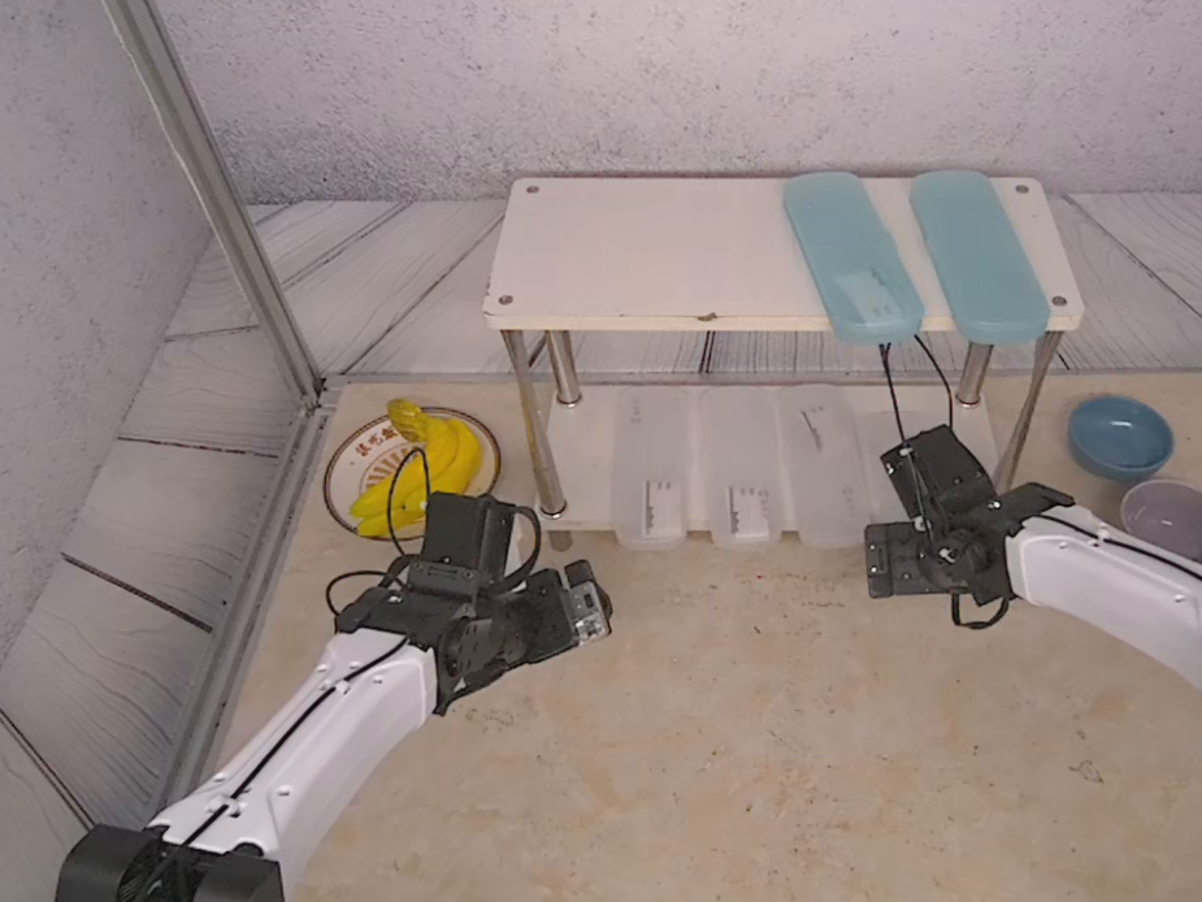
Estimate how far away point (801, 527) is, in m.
1.009
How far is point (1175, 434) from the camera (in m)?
1.141
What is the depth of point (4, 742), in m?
0.746
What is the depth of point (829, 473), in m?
1.059
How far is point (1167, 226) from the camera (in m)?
1.109
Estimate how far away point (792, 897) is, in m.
0.838
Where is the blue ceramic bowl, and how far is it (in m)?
(1118, 436), 1.148 m
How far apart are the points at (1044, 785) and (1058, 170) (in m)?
0.632
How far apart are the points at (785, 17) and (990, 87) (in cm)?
22.1
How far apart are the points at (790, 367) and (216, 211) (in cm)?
68.4
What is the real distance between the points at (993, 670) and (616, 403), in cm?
49.5
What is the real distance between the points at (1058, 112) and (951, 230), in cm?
24.9
